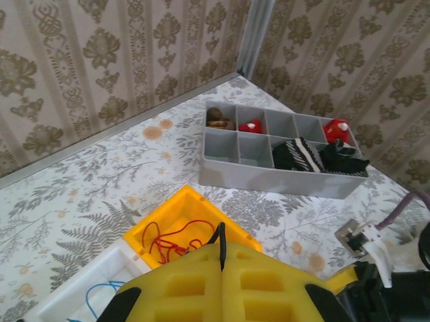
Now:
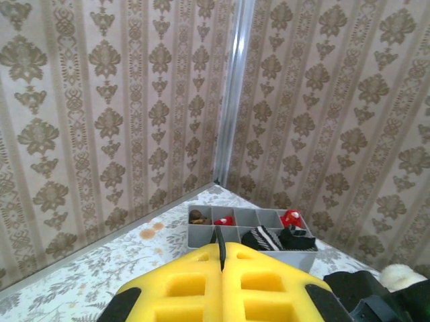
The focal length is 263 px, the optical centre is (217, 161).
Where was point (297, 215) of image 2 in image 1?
[345, 127]
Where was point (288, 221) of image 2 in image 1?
[332, 134]
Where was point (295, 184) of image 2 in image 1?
[346, 86]
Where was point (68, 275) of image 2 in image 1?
[56, 177]
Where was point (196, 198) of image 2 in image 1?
[214, 91]
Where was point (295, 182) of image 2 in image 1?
[346, 82]
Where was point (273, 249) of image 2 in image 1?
[312, 169]
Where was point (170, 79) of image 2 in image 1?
out of view
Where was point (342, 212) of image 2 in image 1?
[401, 129]
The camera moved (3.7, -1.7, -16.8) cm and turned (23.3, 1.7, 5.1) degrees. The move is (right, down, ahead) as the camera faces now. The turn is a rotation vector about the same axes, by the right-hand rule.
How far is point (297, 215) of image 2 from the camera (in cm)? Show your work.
Match in image 1: (345, 127)
Lens distortion: small
Without the rotation = (345, 127) rotated by (-23.3, -1.7, -5.1) degrees = (339, 224)
Parallax in x = 339 − 297 = 42 px
Pixels from centre = 339 − 217 = 122 px
Depth = (focal length × move right − pixels from centre × move ahead) / parallax = (263 × 3.7 − 122 × (-16.8)) / 42 = (973.1 − (-2049.6)) / 42 = 3022.7 / 42 = 72.0 cm
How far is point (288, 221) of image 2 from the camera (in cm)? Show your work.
Match in image 1: (332, 134)
Lens distortion: small
Without the rotation = (332, 134) rotated by (-23.3, -1.7, -5.1) degrees = (328, 233)
Parallax in x = 328 − 288 = 40 px
Pixels from centre = 328 − 217 = 111 px
Depth = (focal length × move right − pixels from centre × move ahead) / parallax = (263 × 3.7 − 111 × (-16.8)) / 40 = (973.1 − (-1864.8)) / 40 = 2837.9 / 40 = 70.9 cm
